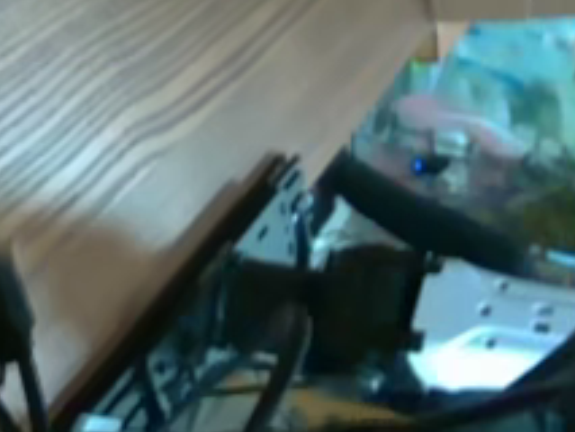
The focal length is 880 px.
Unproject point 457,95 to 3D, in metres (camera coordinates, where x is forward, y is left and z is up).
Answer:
(2.659, -0.479, 0.350)

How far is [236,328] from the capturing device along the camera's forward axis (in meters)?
0.583

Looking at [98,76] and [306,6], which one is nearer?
[98,76]

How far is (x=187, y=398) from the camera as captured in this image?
56.4cm

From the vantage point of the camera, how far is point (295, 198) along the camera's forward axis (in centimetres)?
69.1

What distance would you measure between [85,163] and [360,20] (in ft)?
1.340

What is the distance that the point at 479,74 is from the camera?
2610 millimetres

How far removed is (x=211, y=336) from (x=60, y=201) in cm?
15.9

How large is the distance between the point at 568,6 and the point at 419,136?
180.1cm

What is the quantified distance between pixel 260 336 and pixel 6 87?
0.244 meters

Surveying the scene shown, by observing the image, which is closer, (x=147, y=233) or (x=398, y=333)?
(x=398, y=333)

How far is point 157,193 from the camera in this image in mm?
554

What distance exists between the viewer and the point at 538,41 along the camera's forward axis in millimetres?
2516

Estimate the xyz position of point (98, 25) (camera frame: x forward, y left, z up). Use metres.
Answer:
(0.481, 0.107, 0.107)

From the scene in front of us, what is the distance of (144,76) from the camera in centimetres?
52.7

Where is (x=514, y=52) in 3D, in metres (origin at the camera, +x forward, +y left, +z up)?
(2.549, -0.610, 0.453)

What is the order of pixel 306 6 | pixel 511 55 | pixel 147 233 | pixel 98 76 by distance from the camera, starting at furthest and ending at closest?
pixel 511 55
pixel 306 6
pixel 147 233
pixel 98 76

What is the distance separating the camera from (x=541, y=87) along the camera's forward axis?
2.565 m

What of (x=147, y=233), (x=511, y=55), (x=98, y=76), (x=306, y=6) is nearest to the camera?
(x=98, y=76)

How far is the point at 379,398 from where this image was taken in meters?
0.521

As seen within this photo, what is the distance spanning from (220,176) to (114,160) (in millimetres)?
126

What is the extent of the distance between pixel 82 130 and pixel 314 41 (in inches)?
12.07

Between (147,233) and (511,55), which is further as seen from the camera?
(511,55)
